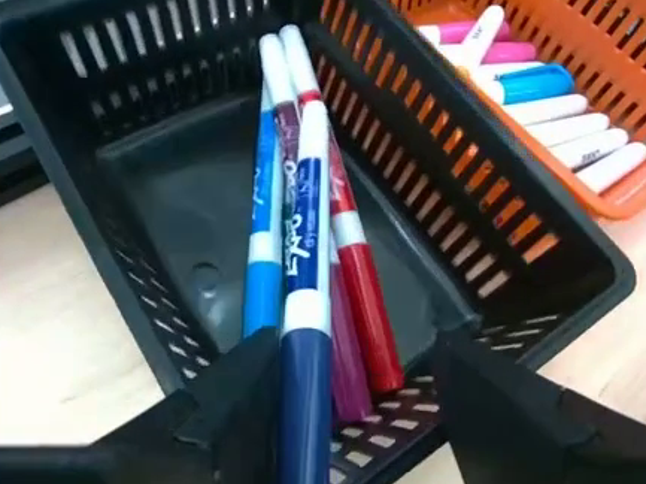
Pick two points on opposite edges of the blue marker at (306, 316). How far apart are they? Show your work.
Real size ≈ 1.1 cm
Edges: (284, 316), (330, 317)
Apparent size = √((330 − 284)² + (317 − 316)²) = 46 px
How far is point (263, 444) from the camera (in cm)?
8.7
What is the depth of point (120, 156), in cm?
18.4
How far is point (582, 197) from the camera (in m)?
0.128
